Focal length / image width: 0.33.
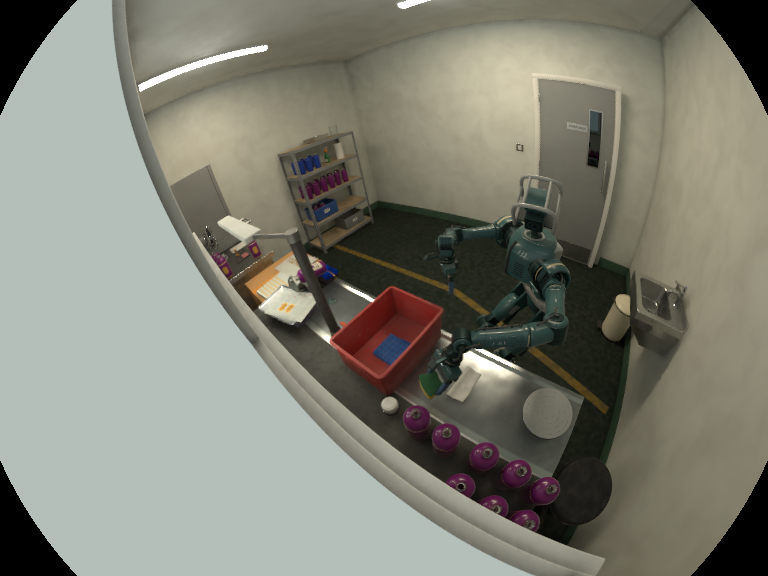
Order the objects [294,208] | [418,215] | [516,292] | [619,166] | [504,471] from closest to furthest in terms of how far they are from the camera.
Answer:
1. [504,471]
2. [516,292]
3. [619,166]
4. [294,208]
5. [418,215]

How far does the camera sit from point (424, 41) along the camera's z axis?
1.99 m

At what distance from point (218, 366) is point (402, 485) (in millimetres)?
296

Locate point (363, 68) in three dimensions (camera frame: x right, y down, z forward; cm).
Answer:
(-30.1, -322.8, 274.1)

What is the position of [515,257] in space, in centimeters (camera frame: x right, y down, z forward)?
(58.1, -13.5, 101.4)

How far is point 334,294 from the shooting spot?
4.956 ft

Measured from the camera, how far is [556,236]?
2.46 metres

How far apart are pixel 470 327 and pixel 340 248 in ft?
7.16

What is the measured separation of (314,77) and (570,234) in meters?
3.90

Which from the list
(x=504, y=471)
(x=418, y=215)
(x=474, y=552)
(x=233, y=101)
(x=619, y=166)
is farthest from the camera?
(x=418, y=215)

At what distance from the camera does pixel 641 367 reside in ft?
3.35

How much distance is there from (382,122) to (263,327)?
371.9 centimetres

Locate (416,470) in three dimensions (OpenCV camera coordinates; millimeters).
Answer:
(46, 256, 290)

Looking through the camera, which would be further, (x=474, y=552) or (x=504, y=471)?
(x=504, y=471)

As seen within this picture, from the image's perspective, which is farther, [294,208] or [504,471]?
[294,208]

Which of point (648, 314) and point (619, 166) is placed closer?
point (648, 314)

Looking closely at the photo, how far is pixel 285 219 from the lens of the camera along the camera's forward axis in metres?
3.25

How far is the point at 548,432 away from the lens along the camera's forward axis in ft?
2.06

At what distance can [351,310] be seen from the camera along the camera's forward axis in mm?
1377

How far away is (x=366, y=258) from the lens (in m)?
3.20

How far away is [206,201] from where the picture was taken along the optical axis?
1942 mm

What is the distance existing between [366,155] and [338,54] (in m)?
1.79

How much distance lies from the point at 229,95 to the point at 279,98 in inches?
26.92
